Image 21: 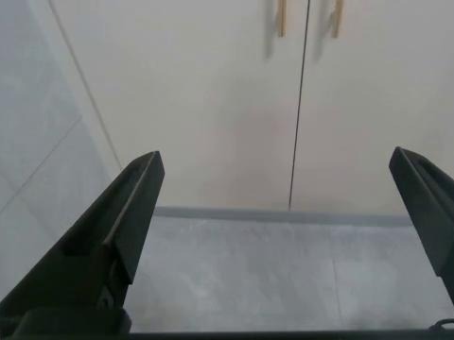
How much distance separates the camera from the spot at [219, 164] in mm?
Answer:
733
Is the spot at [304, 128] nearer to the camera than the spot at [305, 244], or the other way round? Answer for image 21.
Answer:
spot at [304, 128]
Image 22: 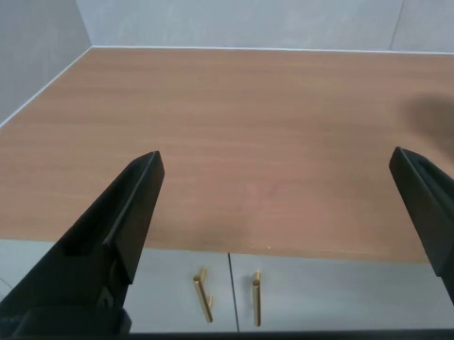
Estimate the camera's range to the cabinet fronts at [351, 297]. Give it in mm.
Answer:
478
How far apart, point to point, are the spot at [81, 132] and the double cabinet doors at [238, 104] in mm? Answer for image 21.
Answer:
334
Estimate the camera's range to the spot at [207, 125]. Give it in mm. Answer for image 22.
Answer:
565
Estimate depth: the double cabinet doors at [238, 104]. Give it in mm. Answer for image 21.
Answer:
609
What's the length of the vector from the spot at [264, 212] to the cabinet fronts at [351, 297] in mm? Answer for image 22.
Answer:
220
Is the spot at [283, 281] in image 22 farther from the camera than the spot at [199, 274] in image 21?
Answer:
no
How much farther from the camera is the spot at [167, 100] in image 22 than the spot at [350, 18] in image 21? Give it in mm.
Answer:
163
